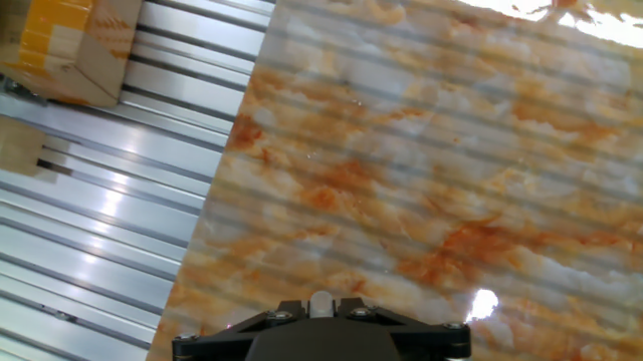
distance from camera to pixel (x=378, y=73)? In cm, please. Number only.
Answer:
55.3
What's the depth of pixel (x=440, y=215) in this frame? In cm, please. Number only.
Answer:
52.3
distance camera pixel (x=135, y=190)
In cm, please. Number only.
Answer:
54.9
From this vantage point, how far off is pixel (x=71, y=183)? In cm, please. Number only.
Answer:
55.5
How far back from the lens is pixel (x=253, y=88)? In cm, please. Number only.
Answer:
56.0
